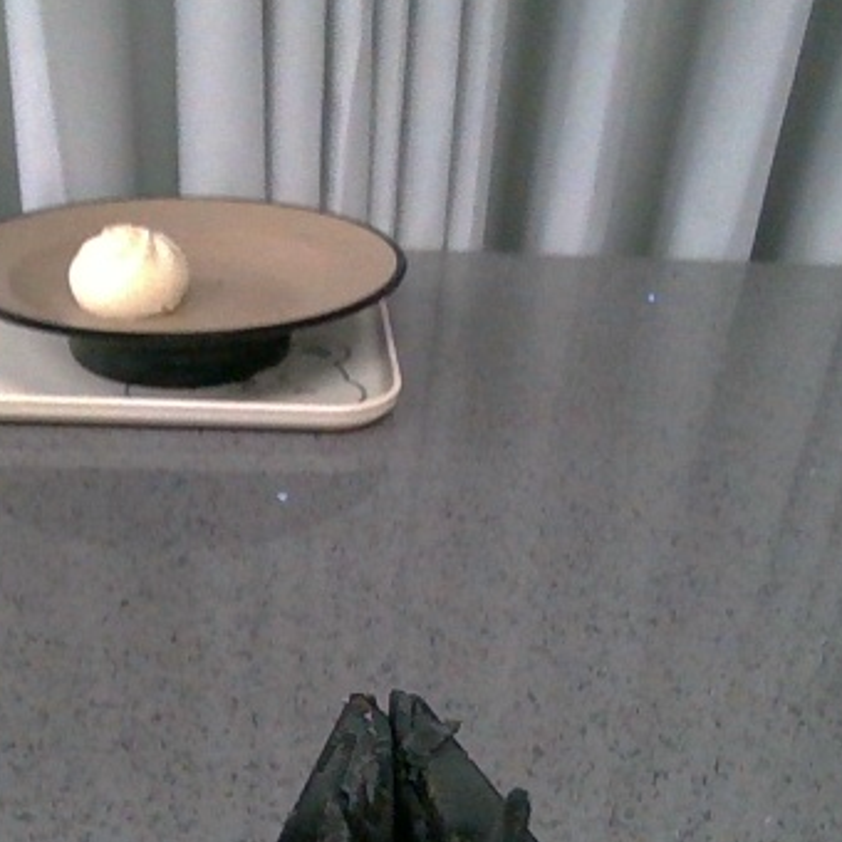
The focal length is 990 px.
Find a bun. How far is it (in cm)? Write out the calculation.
Location: (127, 271)
Endpoints: (68, 272), (189, 272)
Span in pixels = 189 - 68 = 121 px
Physical span ~ 6.0 cm
Distance from the camera = focal length * physical span / span in pixels = 990 * 6.0 / 121 = 49.1 cm
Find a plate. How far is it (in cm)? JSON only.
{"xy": [281, 261], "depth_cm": 56.1}
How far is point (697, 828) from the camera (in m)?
0.248
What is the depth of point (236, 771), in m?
0.263
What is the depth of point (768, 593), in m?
0.339
